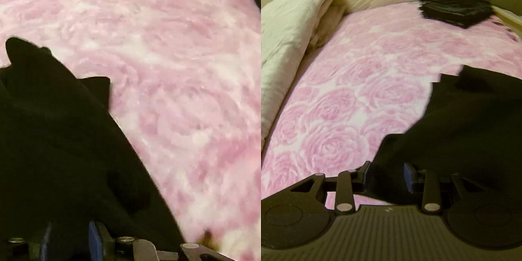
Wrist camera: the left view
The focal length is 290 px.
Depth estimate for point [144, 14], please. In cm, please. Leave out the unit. 39.9
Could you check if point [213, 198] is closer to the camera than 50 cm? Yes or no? yes
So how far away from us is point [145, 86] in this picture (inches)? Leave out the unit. 12.2
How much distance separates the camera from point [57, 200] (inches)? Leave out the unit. 7.1
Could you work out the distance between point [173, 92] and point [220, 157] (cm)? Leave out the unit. 8.8
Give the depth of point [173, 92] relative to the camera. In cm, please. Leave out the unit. 30.0
